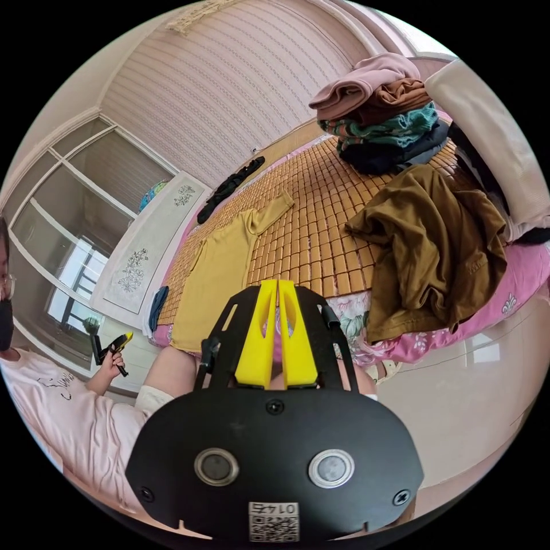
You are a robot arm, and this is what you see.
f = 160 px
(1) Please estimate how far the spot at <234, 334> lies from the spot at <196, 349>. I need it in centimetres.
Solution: 49.5
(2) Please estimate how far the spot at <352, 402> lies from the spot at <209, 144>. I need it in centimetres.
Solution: 222.6
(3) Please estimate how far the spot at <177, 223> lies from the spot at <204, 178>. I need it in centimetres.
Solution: 80.3
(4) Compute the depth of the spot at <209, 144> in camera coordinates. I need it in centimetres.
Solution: 137.1
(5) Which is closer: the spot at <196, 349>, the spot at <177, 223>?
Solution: spot at <196, 349>
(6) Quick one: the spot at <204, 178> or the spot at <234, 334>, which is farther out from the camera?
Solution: spot at <204, 178>
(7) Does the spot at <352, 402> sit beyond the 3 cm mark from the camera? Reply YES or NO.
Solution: YES
